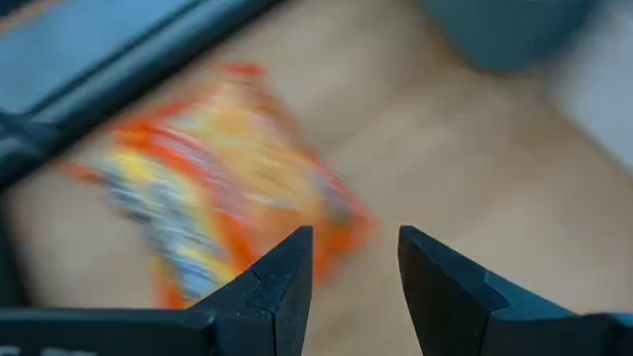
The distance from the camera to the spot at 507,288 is 6.6 cm.
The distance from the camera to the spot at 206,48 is 29.0 cm.
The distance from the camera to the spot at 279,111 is 25.7 cm.
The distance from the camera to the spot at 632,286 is 18.4 cm.
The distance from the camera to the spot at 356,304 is 20.0 cm.
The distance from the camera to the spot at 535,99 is 23.3 cm.
